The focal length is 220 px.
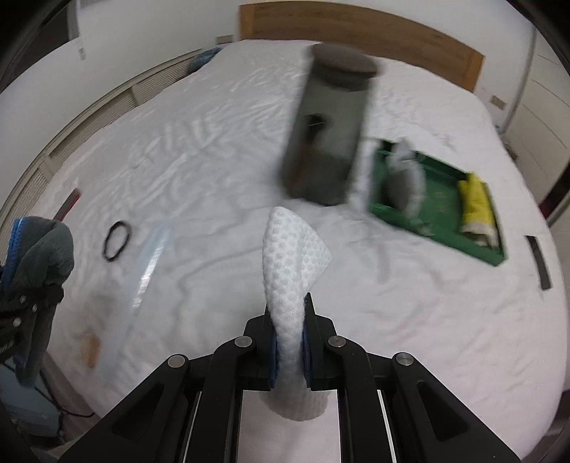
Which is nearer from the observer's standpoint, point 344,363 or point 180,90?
point 344,363

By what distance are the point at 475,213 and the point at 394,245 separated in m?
0.197

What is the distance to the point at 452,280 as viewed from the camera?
29.0cm

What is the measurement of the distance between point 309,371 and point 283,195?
332 mm

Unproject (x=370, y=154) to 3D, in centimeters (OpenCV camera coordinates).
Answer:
(18.8, -20.2, 44.9)

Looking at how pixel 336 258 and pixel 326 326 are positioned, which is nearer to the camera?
pixel 326 326

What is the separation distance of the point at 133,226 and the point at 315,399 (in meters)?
0.401

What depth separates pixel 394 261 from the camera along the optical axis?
1.015 ft

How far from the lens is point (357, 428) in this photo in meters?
0.038

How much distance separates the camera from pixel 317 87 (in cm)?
19.9

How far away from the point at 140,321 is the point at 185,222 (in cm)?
17.6

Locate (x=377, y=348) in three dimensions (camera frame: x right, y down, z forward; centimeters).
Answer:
(11.6, 13.3, 24.5)

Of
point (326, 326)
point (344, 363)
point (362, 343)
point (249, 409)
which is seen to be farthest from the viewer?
point (362, 343)

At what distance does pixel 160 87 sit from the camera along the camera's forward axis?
1.171 metres

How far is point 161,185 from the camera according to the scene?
15.47 inches

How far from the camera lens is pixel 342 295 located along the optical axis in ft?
0.928

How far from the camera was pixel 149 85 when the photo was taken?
1.066 meters

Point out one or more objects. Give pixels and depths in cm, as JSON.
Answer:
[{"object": "white waffle-textured cloth", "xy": [292, 256], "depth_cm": 10.3}, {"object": "green tray", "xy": [442, 210], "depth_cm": 36.6}]
